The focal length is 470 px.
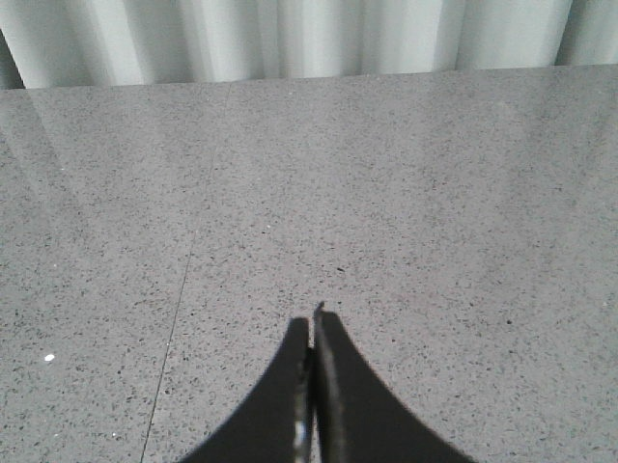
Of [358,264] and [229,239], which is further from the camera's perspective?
[229,239]

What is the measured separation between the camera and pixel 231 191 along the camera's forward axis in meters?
0.458

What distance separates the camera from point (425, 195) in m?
0.444

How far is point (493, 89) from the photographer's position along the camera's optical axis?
1.976ft

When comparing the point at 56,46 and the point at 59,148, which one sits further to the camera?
the point at 56,46

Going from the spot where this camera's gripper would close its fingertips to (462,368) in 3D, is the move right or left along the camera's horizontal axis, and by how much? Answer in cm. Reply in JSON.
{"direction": "right", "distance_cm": 9.8}

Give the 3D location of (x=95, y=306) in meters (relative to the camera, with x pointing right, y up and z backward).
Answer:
(-0.156, -0.064, -0.356)

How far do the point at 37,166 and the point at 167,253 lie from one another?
0.212m

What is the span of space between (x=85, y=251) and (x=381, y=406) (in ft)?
1.250

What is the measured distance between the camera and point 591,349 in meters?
0.316

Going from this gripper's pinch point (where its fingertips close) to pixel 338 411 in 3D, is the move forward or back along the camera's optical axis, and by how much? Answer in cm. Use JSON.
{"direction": "back", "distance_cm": 4.2}

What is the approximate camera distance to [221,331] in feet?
1.098

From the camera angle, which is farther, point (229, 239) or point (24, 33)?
point (24, 33)

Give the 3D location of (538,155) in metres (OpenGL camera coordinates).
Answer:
(0.237, 0.066, -0.488)

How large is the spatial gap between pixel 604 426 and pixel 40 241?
43.5cm

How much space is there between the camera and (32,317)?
0.350 meters

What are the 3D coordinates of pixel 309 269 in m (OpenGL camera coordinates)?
(0.003, -0.039, -0.377)

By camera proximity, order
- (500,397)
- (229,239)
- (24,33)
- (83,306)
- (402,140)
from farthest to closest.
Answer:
(24,33) → (402,140) → (229,239) → (83,306) → (500,397)

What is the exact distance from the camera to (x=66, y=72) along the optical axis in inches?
25.73

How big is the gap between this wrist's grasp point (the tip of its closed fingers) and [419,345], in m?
0.224

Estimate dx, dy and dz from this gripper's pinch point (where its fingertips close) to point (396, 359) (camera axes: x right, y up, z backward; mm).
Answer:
(57, -60, -198)

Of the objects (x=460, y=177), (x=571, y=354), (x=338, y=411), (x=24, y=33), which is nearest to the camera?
(x=338, y=411)

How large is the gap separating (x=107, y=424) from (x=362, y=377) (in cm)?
25.9

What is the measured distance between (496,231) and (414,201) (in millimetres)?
75

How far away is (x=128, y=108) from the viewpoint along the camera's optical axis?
23.26 inches

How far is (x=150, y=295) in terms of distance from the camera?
361mm

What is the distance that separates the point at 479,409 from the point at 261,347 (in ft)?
0.465
